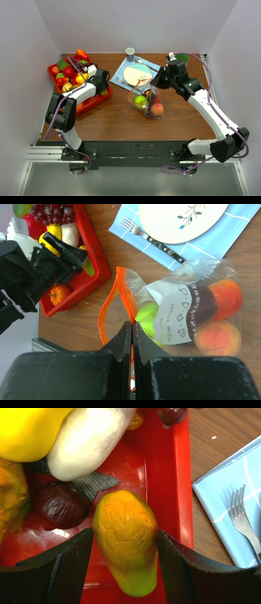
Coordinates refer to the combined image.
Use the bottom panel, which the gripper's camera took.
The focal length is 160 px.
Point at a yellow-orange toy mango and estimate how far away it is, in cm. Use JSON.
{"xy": [124, 538], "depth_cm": 13.7}
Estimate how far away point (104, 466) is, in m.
0.188
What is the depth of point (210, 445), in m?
0.208
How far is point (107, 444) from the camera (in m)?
0.134
